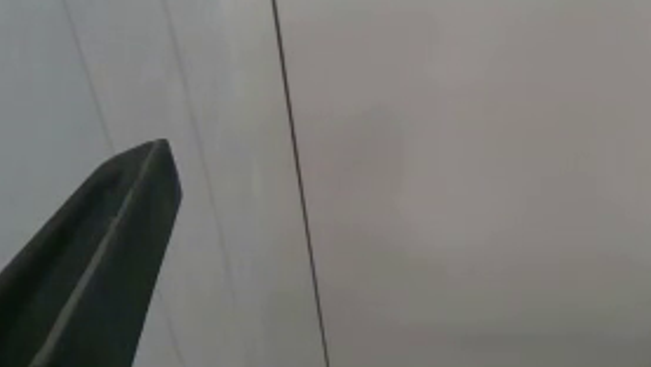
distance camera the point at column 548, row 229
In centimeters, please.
Around 58.2 cm.
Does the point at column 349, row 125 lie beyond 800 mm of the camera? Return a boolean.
False
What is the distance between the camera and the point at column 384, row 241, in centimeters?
The camera is 59.2 cm from the point at column 384, row 241.
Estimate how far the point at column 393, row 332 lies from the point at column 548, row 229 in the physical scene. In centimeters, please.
Around 16.8 cm.
